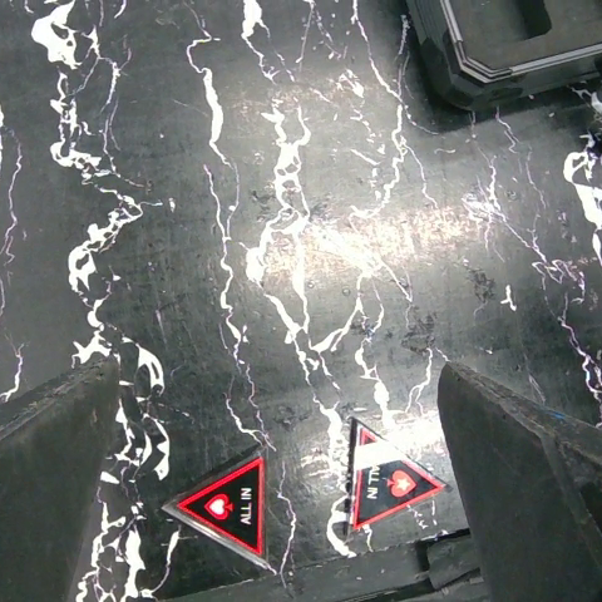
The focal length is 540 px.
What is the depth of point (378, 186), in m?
0.343
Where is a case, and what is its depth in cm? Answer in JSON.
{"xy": [507, 49], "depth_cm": 29.8}
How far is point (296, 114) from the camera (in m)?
0.344
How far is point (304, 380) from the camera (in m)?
0.331
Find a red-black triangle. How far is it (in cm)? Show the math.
Location: (393, 483)
Edge pixels: (349, 524), (401, 452)
Size in the image = √((401 − 349)² + (524 − 452)²) = 89 px
Physical size ≈ 5.2 cm
Distance = focal length × physical size / size in the image = 540 × 5.2 / 89 = 31.6 cm
